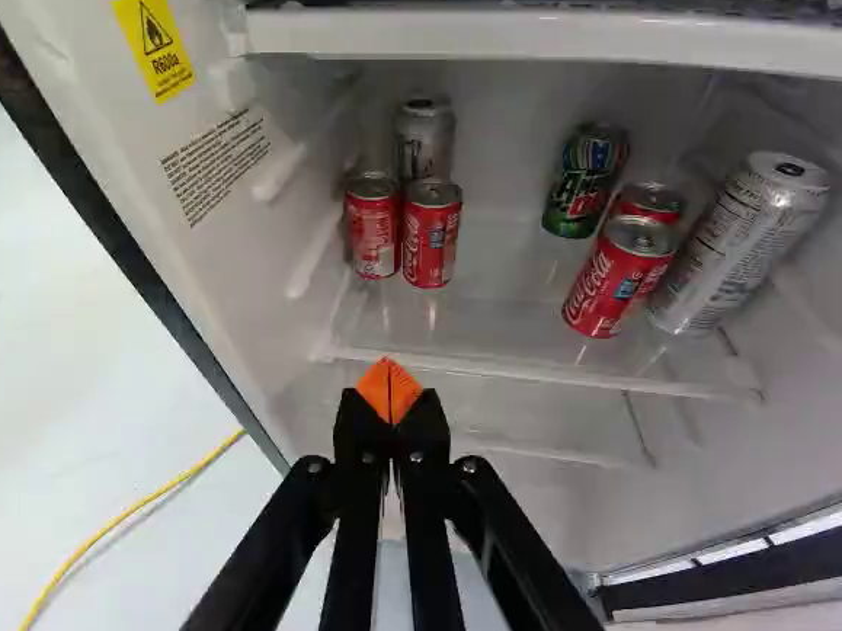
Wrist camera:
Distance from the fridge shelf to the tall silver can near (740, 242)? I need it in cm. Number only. 29.5
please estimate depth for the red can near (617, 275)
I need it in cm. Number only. 27.8
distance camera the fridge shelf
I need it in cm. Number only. 53.0
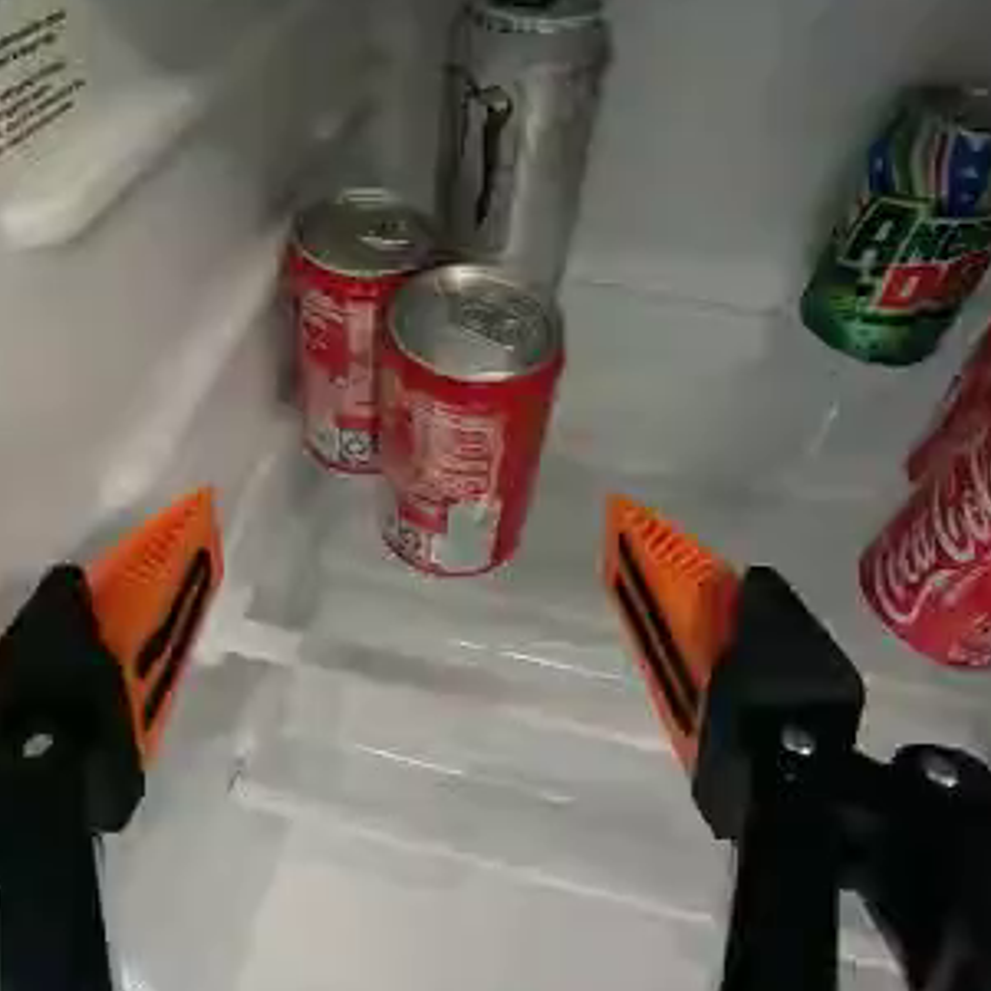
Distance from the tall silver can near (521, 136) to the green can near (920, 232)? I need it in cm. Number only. 18.3
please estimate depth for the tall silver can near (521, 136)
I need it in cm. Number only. 31.0
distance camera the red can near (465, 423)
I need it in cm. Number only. 24.1
